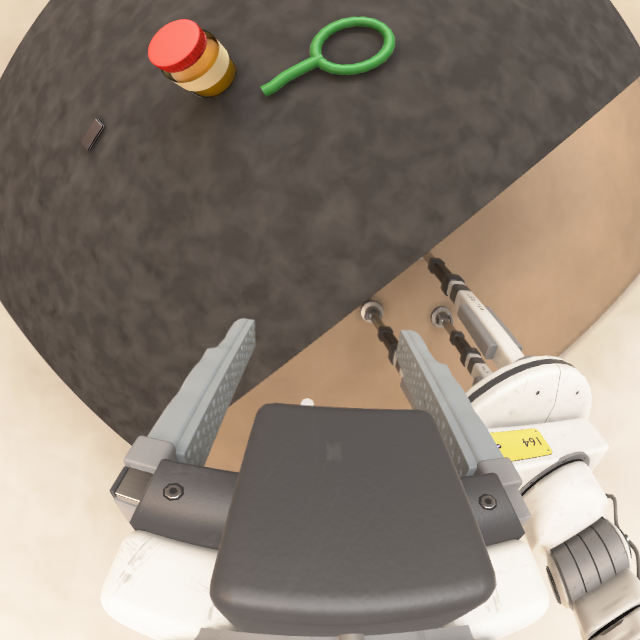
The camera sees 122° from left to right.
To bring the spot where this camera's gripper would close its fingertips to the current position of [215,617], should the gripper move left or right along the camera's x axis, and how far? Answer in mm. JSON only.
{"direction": "left", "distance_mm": 20}

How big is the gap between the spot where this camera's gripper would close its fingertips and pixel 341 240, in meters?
0.278

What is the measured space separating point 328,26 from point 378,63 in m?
0.090

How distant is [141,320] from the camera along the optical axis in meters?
0.480

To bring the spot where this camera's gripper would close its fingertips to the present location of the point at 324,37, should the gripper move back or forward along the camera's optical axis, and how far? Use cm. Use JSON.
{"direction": "forward", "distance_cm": 11.3}

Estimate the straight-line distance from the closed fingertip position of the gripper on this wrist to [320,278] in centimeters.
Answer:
28.1

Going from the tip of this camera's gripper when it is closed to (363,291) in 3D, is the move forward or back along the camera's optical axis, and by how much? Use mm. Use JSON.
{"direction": "forward", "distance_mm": 277}

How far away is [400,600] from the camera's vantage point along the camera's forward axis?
0.020 m

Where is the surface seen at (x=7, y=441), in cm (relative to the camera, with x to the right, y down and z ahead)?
(-171.7, 66.8, 91.2)

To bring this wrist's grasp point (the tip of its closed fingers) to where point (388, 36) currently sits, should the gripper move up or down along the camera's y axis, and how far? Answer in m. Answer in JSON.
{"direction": "up", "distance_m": 0.397}

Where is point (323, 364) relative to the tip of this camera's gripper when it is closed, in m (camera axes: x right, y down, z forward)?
(0.012, 0.193, 1.199)

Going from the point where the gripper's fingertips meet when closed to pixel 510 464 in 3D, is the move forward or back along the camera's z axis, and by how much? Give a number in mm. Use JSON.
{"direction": "back", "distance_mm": 98}

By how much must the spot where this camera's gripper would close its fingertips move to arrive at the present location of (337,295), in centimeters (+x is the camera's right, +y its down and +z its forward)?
(2.2, -4.7, 28.2)

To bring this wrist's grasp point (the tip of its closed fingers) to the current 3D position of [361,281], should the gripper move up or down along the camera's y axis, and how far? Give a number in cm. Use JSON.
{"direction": "up", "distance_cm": 6.7}

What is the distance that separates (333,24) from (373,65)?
0.283 ft

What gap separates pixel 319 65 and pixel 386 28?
0.115 meters

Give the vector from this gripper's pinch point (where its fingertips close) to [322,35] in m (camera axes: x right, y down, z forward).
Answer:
(-0.001, -0.393, 0.110)

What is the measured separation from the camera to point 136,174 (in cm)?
37.6

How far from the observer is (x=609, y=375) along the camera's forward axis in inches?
38.34

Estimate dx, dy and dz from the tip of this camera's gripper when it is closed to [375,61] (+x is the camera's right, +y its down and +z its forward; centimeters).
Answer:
(7.0, -35.5, 12.5)
